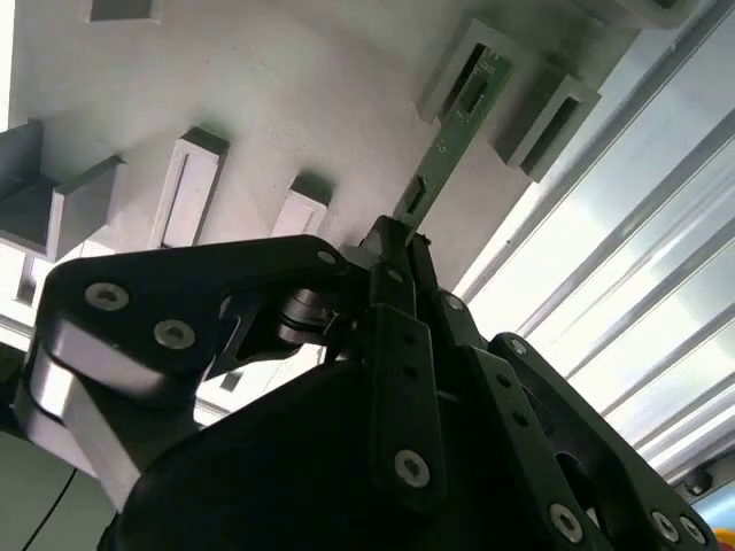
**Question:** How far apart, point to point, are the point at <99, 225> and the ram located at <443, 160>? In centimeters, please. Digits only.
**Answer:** 15.3

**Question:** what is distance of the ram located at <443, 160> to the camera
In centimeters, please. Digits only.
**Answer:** 15.5

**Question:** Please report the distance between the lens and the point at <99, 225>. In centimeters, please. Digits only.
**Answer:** 20.1

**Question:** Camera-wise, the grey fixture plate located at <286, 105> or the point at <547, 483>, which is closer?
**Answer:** point at <547, 483>

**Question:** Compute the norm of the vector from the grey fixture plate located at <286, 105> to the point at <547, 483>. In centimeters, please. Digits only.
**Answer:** 15.6

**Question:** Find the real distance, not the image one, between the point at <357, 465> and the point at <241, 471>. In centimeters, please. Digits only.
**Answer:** 1.7

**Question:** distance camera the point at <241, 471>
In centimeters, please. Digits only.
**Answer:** 6.2

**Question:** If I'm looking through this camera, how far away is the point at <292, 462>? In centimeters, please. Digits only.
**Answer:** 6.6

